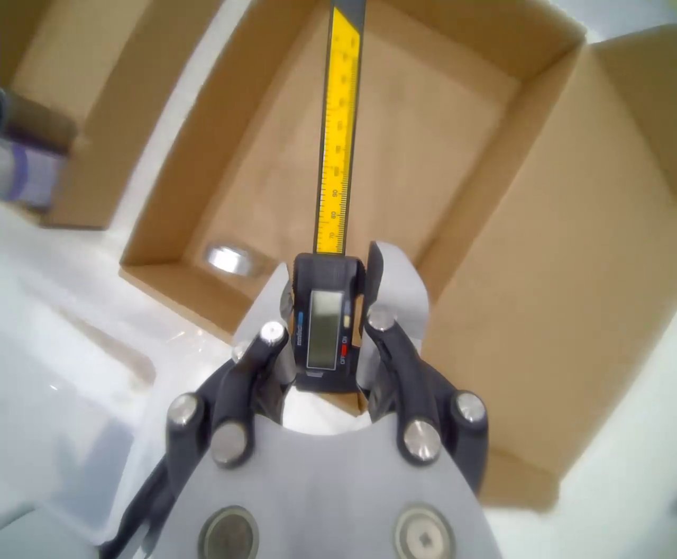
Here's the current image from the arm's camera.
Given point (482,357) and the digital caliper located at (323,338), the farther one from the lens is point (482,357).
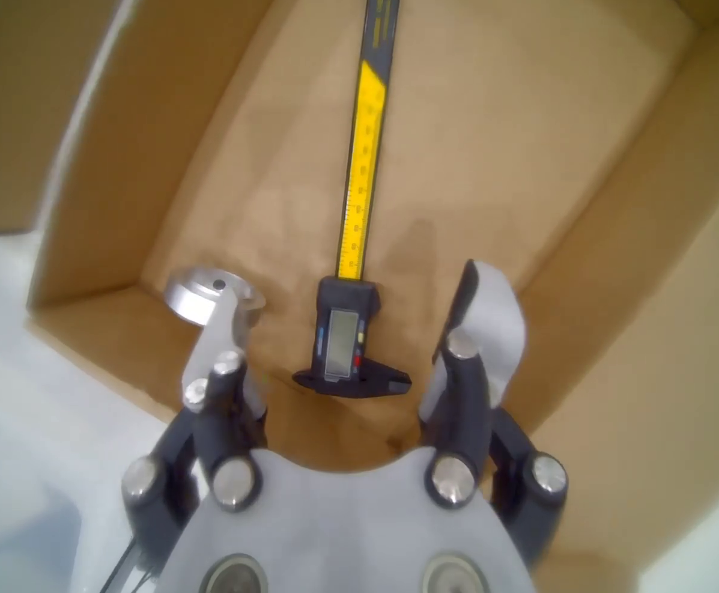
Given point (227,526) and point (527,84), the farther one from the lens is point (527,84).
